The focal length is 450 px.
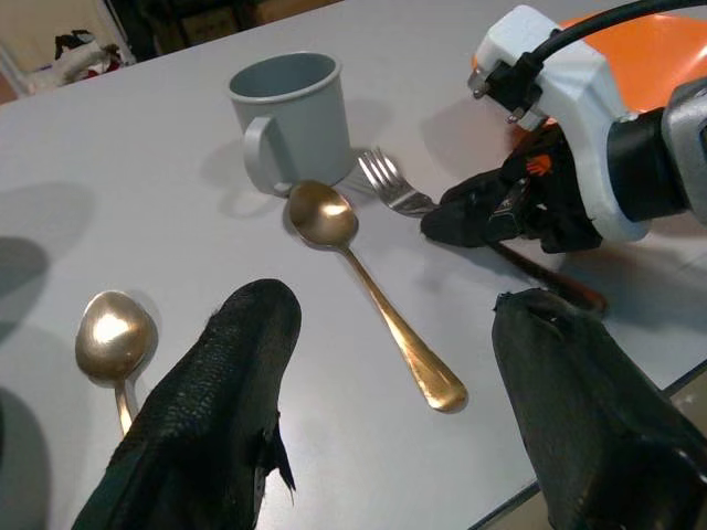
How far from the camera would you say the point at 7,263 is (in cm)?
33.9

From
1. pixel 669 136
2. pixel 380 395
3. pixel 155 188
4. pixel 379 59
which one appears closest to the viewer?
pixel 669 136

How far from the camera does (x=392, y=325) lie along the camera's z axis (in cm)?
24.2

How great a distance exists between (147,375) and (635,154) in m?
0.257

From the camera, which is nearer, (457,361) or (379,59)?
(457,361)

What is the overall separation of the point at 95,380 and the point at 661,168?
0.934 feet

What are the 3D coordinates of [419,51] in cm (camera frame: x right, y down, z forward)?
(6.9, -24.3, 50.3)

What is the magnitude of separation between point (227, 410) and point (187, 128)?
1.471 feet

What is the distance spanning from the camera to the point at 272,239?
0.312m

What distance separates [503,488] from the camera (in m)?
0.182

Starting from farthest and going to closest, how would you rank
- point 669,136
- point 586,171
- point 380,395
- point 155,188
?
1. point 155,188
2. point 380,395
3. point 586,171
4. point 669,136

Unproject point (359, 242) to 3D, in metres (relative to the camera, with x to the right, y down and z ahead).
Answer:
(0.001, -0.016, 0.296)

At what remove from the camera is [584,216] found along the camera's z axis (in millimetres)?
206

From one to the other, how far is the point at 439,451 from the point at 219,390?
0.156 meters

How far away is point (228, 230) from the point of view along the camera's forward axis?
0.325 meters

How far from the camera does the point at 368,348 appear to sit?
9.34 inches

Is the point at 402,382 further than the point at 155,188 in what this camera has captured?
No

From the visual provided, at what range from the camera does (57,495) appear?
206 millimetres

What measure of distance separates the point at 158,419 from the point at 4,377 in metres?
0.271

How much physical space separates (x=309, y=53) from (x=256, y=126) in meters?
0.090

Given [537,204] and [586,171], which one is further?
[537,204]

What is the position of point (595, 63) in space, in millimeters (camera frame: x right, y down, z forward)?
(97, -83, 181)

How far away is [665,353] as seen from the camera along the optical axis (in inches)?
8.34
